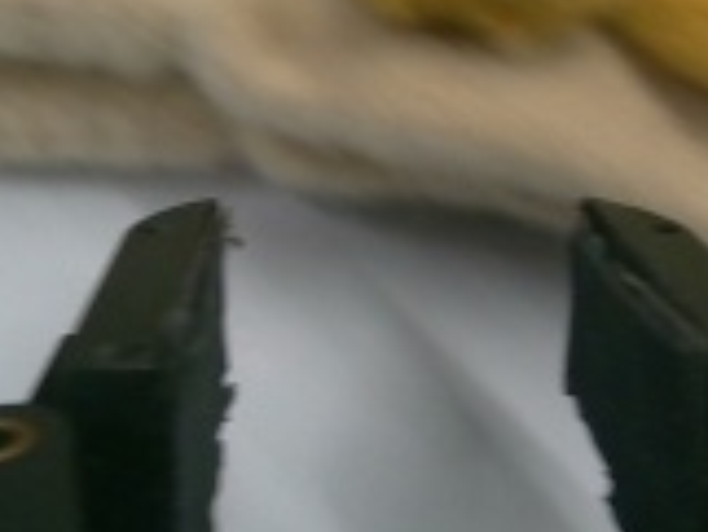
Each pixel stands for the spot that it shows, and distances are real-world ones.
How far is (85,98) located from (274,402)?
54mm

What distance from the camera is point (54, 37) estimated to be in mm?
133

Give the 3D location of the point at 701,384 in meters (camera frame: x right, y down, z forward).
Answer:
(0.026, 0.009, 0.073)

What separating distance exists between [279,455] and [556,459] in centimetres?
3.7

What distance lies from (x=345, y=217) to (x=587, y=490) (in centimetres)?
5.4

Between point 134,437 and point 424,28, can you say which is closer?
point 134,437

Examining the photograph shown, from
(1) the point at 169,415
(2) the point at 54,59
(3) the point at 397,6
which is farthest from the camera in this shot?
(2) the point at 54,59

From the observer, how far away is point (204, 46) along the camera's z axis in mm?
124

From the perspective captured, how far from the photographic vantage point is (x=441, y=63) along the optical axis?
121 mm

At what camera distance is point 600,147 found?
120 mm

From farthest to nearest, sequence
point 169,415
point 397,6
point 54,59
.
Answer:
point 54,59
point 397,6
point 169,415

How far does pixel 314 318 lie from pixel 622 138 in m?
0.050

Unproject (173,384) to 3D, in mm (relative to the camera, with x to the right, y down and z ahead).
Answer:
(-14, 9, 71)

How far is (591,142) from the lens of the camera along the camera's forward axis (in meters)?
0.120

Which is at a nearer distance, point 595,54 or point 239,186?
point 595,54

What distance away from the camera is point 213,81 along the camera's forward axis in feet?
0.410

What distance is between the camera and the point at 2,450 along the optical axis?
0.218ft

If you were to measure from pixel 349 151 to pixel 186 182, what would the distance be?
3.7 cm

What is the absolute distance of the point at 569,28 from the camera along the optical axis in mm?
120

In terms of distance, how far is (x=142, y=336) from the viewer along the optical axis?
0.075 metres

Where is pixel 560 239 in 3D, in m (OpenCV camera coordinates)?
(0.031, -0.004, 0.148)

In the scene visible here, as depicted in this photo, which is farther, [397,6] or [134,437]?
[397,6]

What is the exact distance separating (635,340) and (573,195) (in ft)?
0.140
